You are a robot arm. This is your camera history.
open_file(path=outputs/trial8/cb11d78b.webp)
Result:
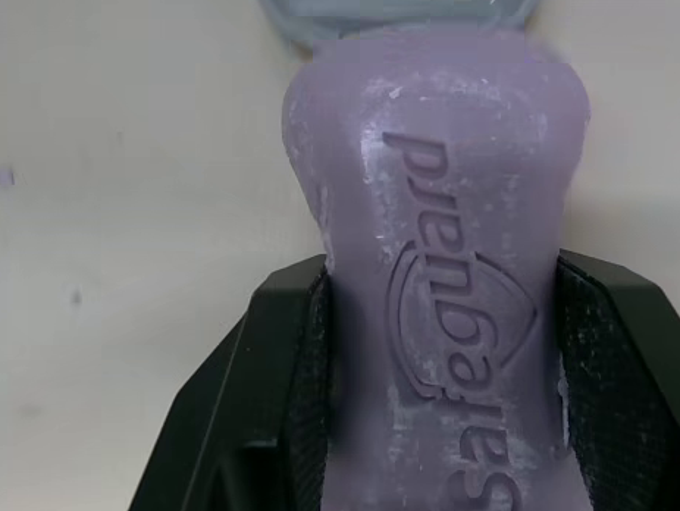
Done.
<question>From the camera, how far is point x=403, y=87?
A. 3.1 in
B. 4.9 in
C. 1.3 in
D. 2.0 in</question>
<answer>A</answer>
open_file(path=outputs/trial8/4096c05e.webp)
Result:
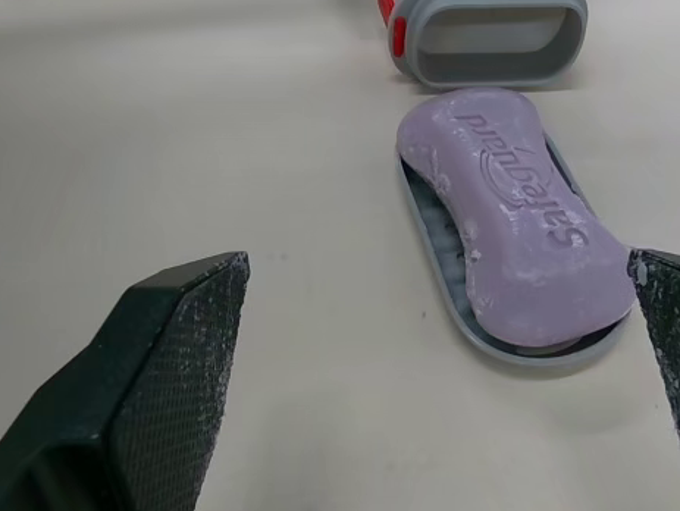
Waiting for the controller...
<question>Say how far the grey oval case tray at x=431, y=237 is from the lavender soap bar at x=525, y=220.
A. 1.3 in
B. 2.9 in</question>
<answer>A</answer>
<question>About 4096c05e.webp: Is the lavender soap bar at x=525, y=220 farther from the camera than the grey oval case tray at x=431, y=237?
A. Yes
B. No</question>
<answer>B</answer>
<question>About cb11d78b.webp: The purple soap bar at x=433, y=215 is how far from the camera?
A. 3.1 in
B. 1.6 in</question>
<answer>A</answer>
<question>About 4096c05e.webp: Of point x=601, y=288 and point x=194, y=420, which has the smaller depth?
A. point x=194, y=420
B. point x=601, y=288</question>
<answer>A</answer>
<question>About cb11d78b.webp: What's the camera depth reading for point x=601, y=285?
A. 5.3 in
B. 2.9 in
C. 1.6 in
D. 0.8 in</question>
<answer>B</answer>
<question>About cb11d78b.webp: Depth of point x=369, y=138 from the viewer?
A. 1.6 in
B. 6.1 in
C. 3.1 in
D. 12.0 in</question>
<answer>C</answer>
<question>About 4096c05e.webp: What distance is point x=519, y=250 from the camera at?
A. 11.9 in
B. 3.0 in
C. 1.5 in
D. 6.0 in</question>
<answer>D</answer>
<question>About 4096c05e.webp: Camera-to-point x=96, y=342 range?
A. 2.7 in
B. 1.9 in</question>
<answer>A</answer>
